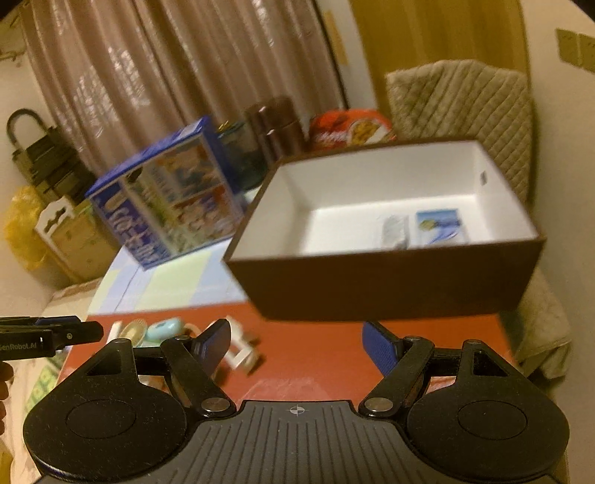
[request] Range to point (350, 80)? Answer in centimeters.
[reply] 90.3 cm.
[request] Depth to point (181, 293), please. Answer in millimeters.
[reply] 478 mm.
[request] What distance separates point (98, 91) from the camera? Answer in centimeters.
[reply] 117.6 cm.
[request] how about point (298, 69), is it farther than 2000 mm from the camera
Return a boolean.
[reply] False
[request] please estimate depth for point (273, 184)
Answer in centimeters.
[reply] 43.8 cm.
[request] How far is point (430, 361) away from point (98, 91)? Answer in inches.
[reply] 78.4 in.
